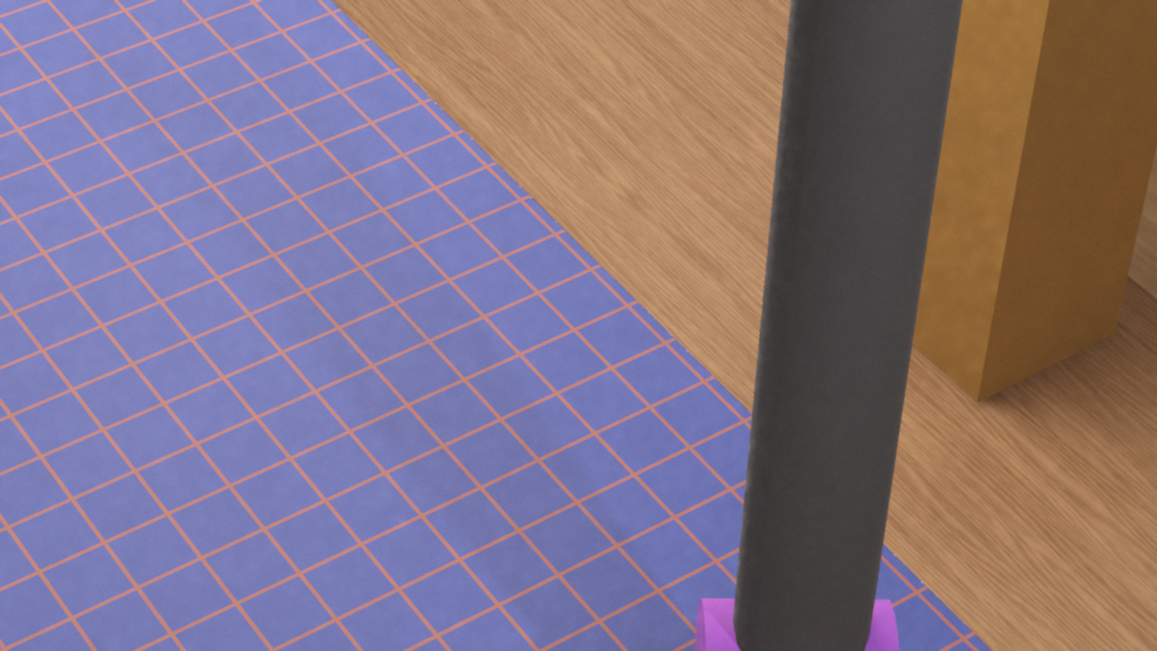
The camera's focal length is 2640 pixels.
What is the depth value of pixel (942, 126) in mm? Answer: 1058 mm
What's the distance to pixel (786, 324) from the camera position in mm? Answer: 1112 mm
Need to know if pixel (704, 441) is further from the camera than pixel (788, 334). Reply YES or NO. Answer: YES
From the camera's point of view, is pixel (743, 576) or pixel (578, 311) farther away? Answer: pixel (578, 311)
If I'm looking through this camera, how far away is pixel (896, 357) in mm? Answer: 1124 mm
